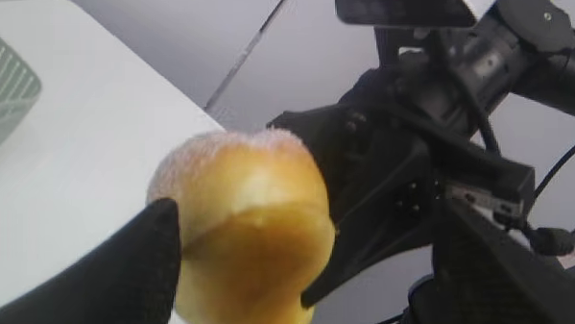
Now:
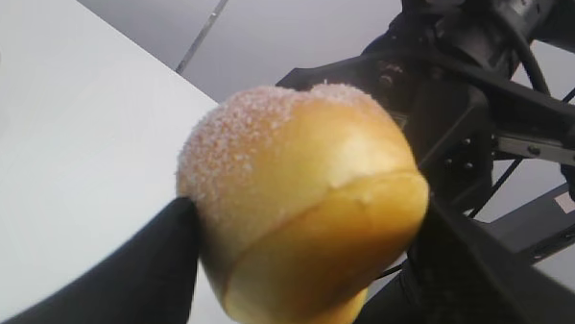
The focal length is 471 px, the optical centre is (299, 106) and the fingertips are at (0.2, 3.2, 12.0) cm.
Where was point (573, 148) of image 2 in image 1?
[500, 197]
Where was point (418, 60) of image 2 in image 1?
[379, 110]
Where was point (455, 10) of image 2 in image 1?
[421, 67]
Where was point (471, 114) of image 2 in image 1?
[413, 162]
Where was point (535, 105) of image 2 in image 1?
[472, 157]
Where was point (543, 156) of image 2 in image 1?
[478, 203]
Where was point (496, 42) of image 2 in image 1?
[454, 98]
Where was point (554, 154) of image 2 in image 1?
[486, 202]
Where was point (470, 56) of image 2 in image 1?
[423, 109]
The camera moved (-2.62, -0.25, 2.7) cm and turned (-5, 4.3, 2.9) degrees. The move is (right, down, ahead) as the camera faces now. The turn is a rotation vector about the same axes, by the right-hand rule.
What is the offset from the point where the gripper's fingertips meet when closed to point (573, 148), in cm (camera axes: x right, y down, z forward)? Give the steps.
Match in image 1: (500, 197)
Lens distortion: small
With the camera's turn undone = (500, 197) rotated by (5, -4.3, -2.9) degrees = (460, 144)
Parallax in x = 460 - 573 = -113 px
Pixels from centre = 460 - 299 = 161 px
Depth = (focal length * move right - pixels from centre * move ahead) / parallax = (471 * (-2.62) - 161 * 2.7) / (-113) = (-1234.02 - 434.7) / (-113) = -1668.72 / (-113) = 14.8 cm
Right of the camera = (x - centre x) * depth / focal length = (573 - 299) * 14.8 / 471 = 8.6 cm
Down from the camera = (y - centre y) * depth / focal length = (148 - 106) * 14.8 / 471 = 1.3 cm
From the fingertips = (right, down, depth) - fingertips = (8.6, 1.3, 14.8) - (0.2, 3.2, 12.0) = (8.4, -1.9, 2.8) cm
Would the fingertips close on that exact spot? no
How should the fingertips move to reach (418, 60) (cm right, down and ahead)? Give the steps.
Match in image 1: (379, 110)
Lens distortion: small
With the camera's turn undone = (379, 110) rotated by (5, -4.3, -2.9) degrees = (342, 66)
Parallax in x = 342 - 418 = -76 px
Pixels from centre = 342 - 299 = 43 px
Depth = (focal length * move right - pixels from centre * move ahead) / parallax = (471 * (-2.62) - 43 * 2.7) / (-76) = (-1234.02 - 116.1) / (-76) = -1350.12 / (-76) = 17.8 cm
Right of the camera = (x - centre x) * depth / focal length = (418 - 299) * 17.8 / 471 = 4.5 cm
Down from the camera = (y - centre y) * depth / focal length = (60 - 106) * 17.8 / 471 = -1.7 cm
From the fingertips = (right, down, depth) - fingertips = (4.5, -1.7, 17.8) - (0.2, 3.2, 12.0) = (4.3, -4.9, 5.8) cm
Would the fingertips close on that exact spot? no
